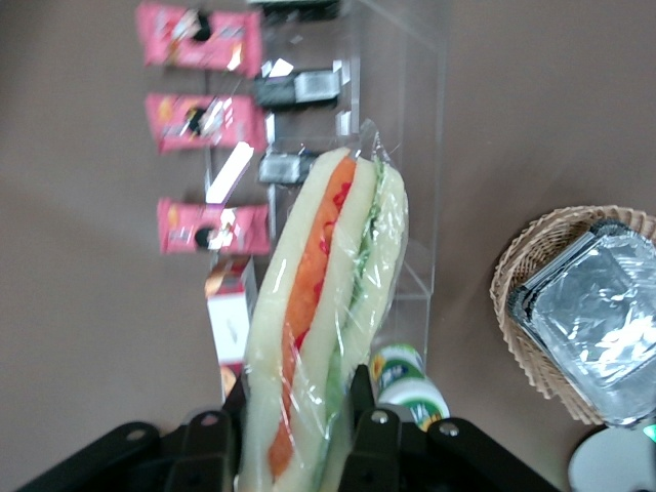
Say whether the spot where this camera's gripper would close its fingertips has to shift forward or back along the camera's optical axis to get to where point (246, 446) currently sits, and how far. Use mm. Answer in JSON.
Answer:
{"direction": "back", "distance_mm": 35}

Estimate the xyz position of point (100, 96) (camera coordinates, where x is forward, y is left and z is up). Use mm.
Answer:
(460, 272, 176)

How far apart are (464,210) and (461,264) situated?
7.2 centimetres

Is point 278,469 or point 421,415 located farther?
point 421,415

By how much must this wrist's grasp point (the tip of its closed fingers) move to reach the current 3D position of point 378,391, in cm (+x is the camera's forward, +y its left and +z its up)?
(18.5, -5.0, -7.1)

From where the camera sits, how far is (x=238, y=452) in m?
0.117

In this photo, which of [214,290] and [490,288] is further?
[490,288]

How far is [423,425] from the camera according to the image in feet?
0.994

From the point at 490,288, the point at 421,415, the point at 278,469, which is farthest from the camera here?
the point at 490,288

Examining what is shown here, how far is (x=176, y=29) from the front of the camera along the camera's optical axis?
0.383m

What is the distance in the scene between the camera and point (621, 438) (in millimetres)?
558

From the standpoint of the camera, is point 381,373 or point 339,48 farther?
point 339,48

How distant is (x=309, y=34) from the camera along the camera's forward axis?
44.6 centimetres

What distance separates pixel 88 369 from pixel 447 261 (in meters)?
0.515

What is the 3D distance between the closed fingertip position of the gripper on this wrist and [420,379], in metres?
0.188

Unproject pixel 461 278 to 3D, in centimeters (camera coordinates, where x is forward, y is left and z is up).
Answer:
(52.3, -17.1, -4.2)

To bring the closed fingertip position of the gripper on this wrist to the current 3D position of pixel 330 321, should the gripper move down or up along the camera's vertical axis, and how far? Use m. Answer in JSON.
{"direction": "up", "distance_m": 0.027}

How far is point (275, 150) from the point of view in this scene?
475mm

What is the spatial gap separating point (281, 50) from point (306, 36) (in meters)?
0.033

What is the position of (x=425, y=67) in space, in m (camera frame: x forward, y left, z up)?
(0.458, -0.109, 0.210)

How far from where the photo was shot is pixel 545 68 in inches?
18.13

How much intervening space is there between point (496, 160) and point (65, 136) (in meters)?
0.525

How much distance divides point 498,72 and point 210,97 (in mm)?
329

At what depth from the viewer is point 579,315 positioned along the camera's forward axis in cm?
48.2

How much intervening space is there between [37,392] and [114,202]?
306 mm

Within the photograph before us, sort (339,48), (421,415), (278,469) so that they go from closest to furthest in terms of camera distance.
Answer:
(278,469) → (421,415) → (339,48)

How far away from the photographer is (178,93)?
18.08 inches
